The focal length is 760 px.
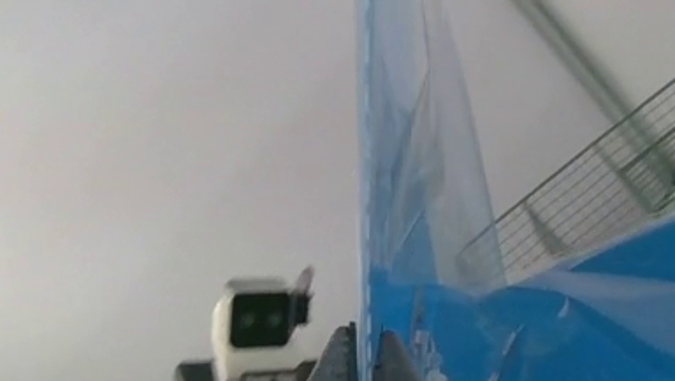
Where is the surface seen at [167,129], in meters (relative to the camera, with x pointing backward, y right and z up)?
(-0.941, -0.205, 0.073)

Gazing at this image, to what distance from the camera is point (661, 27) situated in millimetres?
871

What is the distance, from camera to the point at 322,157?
3.240ft

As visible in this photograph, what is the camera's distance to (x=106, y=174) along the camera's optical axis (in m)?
0.931

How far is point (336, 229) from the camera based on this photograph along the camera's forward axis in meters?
1.002

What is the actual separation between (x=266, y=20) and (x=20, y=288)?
44.1cm

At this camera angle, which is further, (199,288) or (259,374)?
(199,288)

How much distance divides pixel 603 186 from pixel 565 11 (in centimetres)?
35.9

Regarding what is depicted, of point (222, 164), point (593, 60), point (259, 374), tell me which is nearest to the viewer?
point (259, 374)

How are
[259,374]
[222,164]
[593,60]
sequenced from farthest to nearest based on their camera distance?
1. [593,60]
2. [222,164]
3. [259,374]

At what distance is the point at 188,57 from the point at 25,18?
185mm

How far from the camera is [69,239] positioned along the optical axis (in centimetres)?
92.9

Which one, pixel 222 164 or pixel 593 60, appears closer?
pixel 222 164

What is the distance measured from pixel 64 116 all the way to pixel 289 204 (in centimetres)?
28.8

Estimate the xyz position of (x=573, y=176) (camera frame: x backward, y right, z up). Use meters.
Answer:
(-0.726, 0.229, 0.013)

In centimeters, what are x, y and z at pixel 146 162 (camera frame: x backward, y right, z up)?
(-93.9, -23.0, 3.2)

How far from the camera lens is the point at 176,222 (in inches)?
37.56

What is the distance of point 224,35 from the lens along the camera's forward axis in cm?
94.4

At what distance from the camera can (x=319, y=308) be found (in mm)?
1006

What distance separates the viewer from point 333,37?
97.5cm

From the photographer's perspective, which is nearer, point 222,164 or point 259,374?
point 259,374

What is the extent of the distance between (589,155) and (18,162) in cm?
64.3

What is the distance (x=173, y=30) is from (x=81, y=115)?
14.7cm
